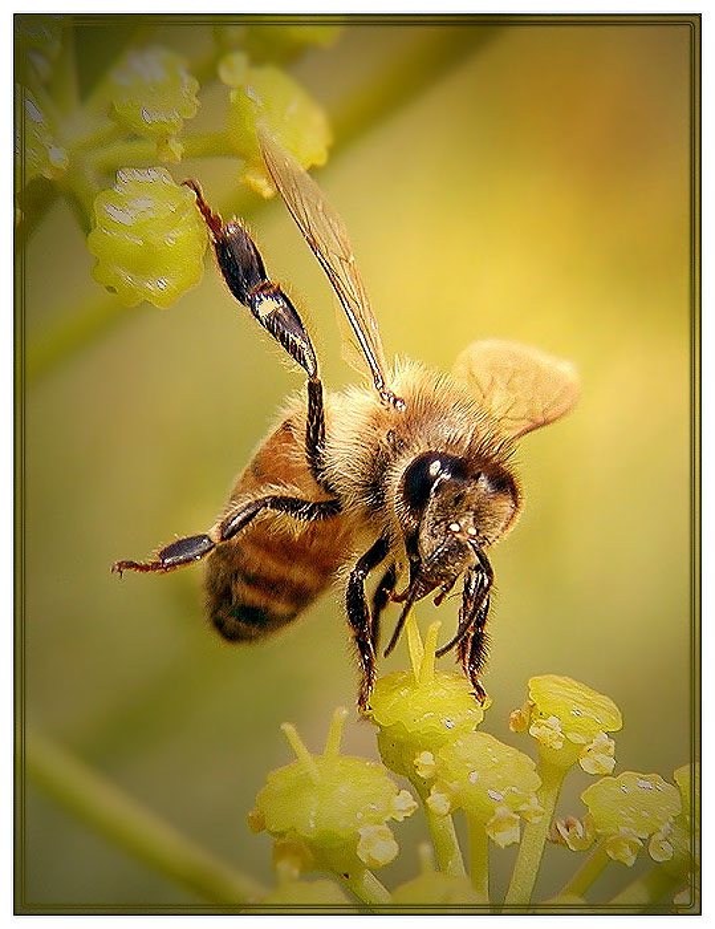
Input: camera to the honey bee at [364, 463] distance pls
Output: 58 millimetres
